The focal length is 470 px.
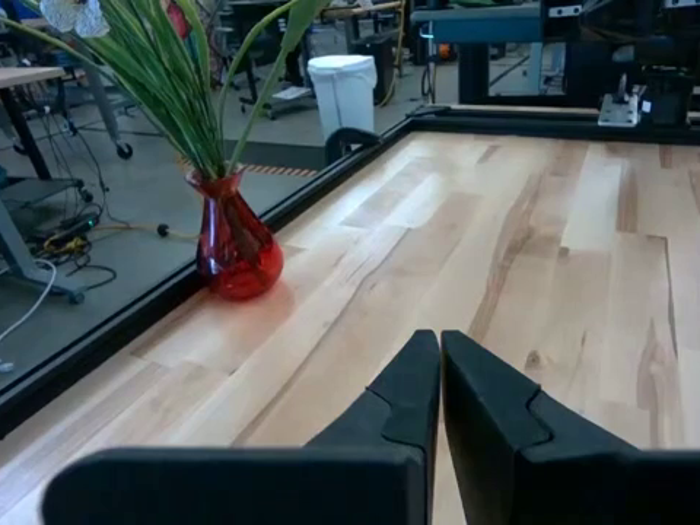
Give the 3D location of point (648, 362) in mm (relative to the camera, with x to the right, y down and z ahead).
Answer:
(186, 62, 275)

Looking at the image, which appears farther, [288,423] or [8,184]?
[8,184]

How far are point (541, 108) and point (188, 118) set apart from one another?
64.0 cm

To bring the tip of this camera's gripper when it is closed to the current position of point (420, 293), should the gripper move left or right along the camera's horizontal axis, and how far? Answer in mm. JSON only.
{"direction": "right", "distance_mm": 36}

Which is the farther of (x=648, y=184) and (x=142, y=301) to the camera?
(x=648, y=184)

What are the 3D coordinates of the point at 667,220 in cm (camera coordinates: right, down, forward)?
(30.4, -4.0, 42.3)

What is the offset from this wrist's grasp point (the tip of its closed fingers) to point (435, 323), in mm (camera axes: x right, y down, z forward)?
(41, 24, 228)

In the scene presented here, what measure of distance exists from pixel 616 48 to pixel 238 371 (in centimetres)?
94.6

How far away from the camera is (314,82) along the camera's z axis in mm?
3293

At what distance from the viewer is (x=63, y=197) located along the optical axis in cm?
313.2

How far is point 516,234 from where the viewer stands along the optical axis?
1.428 ft

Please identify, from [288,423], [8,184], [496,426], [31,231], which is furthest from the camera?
[8,184]

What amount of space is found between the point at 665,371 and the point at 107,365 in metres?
0.367

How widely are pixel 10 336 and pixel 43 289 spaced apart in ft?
1.132

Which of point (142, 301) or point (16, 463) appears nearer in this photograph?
point (16, 463)

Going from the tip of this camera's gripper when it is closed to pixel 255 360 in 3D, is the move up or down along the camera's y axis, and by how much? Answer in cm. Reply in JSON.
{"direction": "down", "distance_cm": 4.7}

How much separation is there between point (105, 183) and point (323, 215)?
3322 mm

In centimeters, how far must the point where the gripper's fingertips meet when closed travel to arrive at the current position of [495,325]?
23.4

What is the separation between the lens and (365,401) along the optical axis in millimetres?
70

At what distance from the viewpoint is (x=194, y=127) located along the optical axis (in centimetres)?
33.5

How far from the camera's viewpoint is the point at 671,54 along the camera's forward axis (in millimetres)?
548

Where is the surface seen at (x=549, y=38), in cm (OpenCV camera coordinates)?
(23.1, -26.0, 52.7)

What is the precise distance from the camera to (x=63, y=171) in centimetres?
333.7

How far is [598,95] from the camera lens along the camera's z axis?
927mm

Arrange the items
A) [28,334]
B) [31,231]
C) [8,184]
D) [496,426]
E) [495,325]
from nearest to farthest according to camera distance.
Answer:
[496,426], [495,325], [28,334], [31,231], [8,184]

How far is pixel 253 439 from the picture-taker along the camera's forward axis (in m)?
0.270

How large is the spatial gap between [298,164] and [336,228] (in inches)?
116.60
